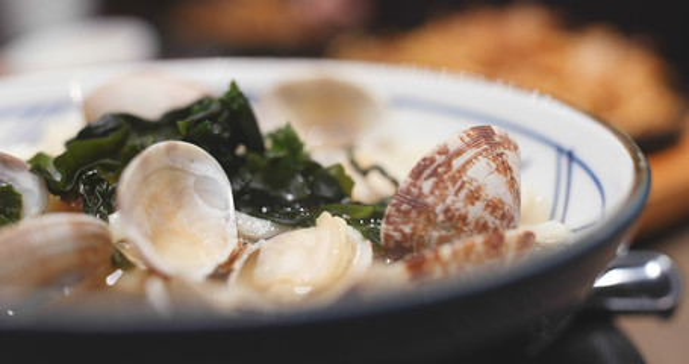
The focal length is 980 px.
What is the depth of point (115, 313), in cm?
19.1
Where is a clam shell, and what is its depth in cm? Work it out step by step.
Pixel: (305, 264)
Edge pixels: (229, 282), (371, 249)
Size in the image = sqrt((371 - 229)^2 + (282 - 249)^2) = 146 px
Physical size ≈ 3.6 cm
Distance = focal length * physical size / size in the image = 980 * 3.6 / 146 = 24.2 cm
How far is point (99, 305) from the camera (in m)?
0.192
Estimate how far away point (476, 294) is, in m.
0.196
